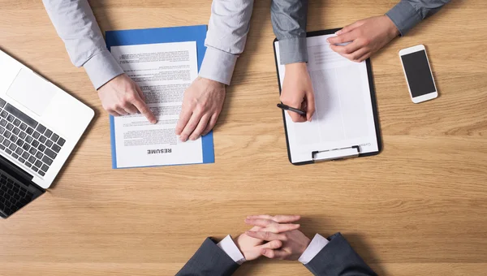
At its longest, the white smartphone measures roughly 0.13 metres.
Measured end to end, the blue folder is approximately 0.34 metres.
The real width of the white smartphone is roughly 0.06 metres.
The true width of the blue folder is 0.23 metres.
